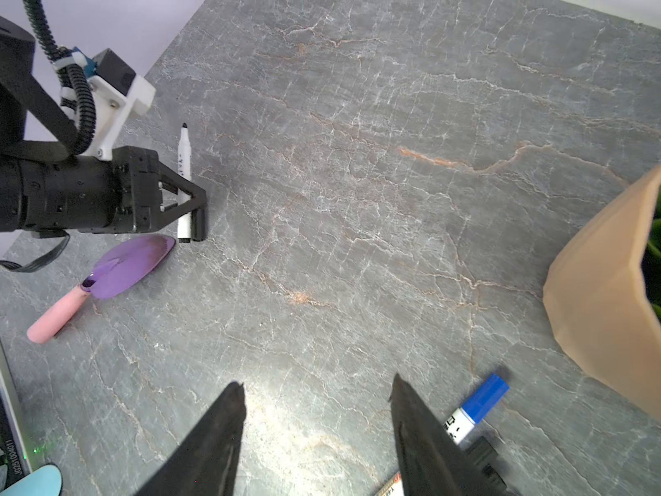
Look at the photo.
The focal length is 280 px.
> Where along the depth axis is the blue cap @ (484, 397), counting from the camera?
20.6 centimeters.
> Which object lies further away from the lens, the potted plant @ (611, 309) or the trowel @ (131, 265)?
The trowel.
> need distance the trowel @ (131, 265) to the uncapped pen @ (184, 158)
13.0 centimeters.
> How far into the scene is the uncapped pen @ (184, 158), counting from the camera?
29.8 centimeters.
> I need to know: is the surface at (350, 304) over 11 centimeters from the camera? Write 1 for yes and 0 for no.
1
